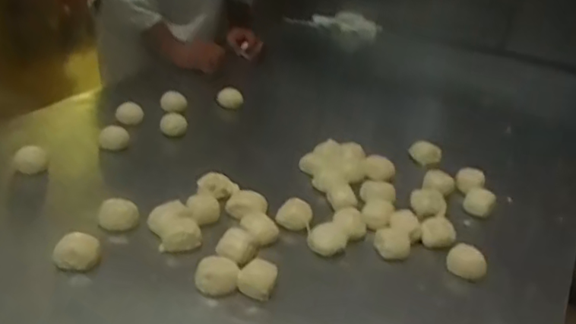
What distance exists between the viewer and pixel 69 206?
96.6 cm

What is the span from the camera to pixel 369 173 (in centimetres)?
119.4

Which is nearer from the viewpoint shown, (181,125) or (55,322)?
(55,322)

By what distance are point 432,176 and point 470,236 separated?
0.455 feet

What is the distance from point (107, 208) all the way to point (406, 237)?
475mm

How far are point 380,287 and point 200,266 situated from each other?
261 millimetres

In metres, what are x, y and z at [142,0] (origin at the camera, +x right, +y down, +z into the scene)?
(-0.413, -0.458, 1.678)

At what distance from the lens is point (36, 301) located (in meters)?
0.793

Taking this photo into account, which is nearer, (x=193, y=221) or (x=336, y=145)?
(x=193, y=221)

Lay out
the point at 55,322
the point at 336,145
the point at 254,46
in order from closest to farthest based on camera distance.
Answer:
the point at 55,322 → the point at 336,145 → the point at 254,46

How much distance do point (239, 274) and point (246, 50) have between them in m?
1.261

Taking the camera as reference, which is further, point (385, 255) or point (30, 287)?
point (385, 255)

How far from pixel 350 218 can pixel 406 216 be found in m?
0.098

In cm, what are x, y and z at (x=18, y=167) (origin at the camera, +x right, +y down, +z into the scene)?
(-47.6, 1.0, 104.4)

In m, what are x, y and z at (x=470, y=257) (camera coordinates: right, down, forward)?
(0.272, 0.142, 0.880)

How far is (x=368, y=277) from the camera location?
2.885ft

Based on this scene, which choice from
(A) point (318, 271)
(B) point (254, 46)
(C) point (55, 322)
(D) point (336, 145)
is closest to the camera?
(C) point (55, 322)

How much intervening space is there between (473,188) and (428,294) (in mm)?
340

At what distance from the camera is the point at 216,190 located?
1.044m

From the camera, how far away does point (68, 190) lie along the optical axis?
3.287 feet

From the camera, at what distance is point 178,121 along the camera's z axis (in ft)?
4.189

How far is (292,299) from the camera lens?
0.820 meters

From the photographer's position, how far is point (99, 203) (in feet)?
3.158
